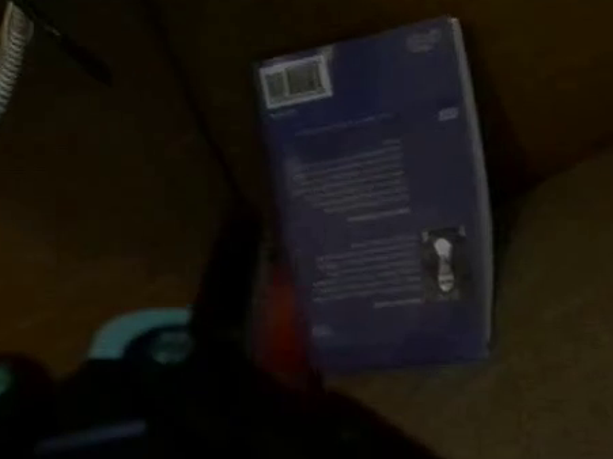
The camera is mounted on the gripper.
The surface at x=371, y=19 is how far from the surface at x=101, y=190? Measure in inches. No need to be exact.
About 10 inches
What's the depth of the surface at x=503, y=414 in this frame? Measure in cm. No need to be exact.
About 61 centimeters
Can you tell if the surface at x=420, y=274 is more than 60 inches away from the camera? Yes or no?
No
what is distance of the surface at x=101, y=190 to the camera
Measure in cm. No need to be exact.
About 76 centimeters
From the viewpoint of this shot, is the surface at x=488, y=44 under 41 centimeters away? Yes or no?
No
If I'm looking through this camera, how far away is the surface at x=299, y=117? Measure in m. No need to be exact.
About 0.72 meters
